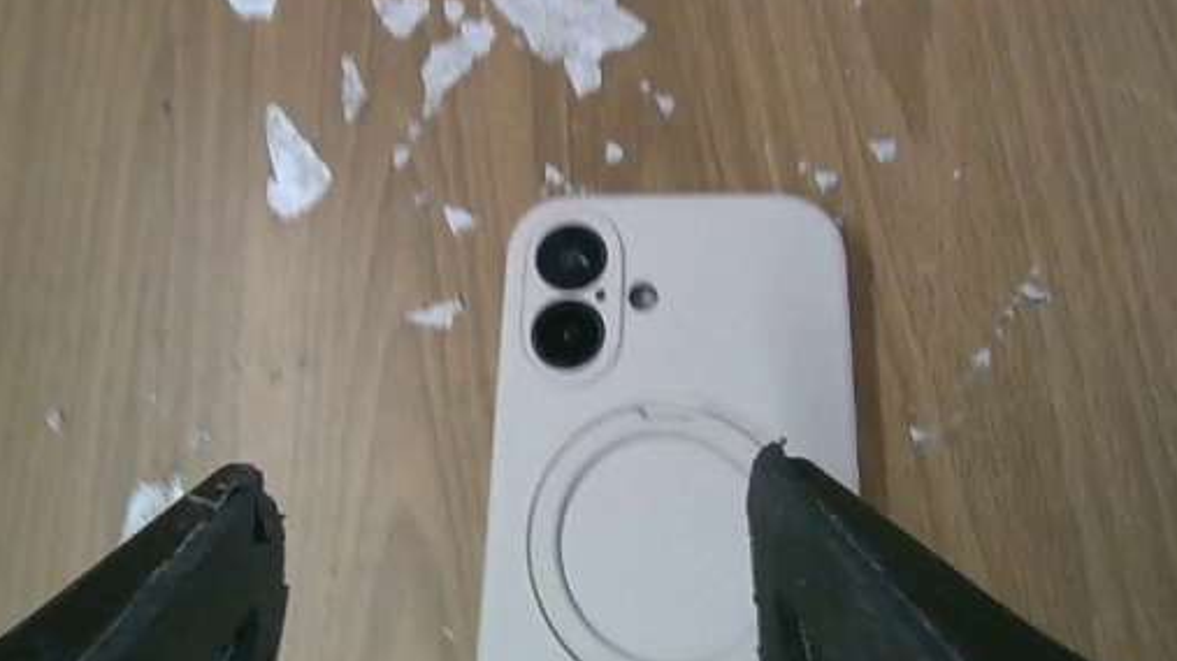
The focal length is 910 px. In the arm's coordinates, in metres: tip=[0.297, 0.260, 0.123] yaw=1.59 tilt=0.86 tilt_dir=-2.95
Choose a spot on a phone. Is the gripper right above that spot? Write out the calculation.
Phone: at (676, 325)
Spot straight below the gripper: (609, 540)
Gap right in the picture ≈ 0.016 m
Gap up in the picture ≈ 0.044 m
Picture right, in the arm's axes = (cos(yaw), sin(yaw)) = (cos(1.59), sin(1.59)) = (-0.019, 1.000)
Picture up, in the arm's axes = (-sin(yaw), cos(yaw)) = (-1.000, -0.019)
Move = gap right · picture right + gap up · picture up = 0.016 · (-0.019, 1.000) + 0.044 · (-1.000, -0.019) = (-0.044, 0.015) m
Target = tip + move = (0.297, 0.260) + (-0.044, 0.015) = (0.253, 0.275) m
Length of the move = √((-0.044)² + 0.015²) = 0.046 m
Lined up (within 0.02 m)? 0.046 ≥ 0.02, so no
